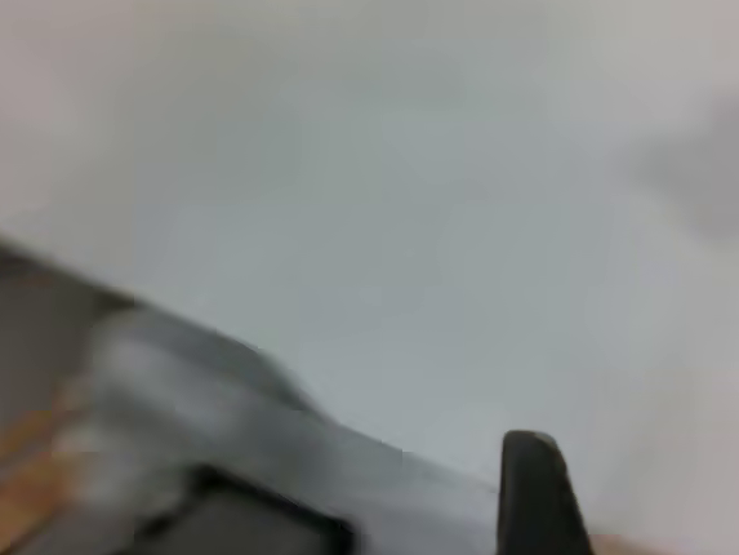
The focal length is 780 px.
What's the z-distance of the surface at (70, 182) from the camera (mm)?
464 millimeters

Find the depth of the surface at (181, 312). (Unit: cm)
46.6 centimeters

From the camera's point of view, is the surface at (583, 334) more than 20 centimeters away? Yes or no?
Yes

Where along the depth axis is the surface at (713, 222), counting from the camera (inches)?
12.8 inches

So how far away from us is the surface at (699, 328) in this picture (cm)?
34.4 centimeters

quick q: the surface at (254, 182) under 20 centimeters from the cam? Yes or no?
No

